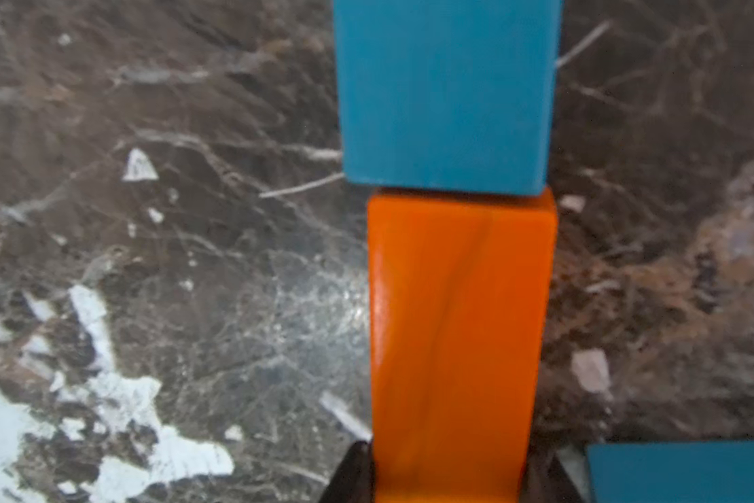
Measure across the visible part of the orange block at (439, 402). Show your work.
Real size ≈ 2.8 cm
Endpoints: (372, 402), (533, 402)
Size in pixels = 533 − 372 = 161 px
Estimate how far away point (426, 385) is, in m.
0.078
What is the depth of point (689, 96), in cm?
7.1
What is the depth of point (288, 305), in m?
0.095
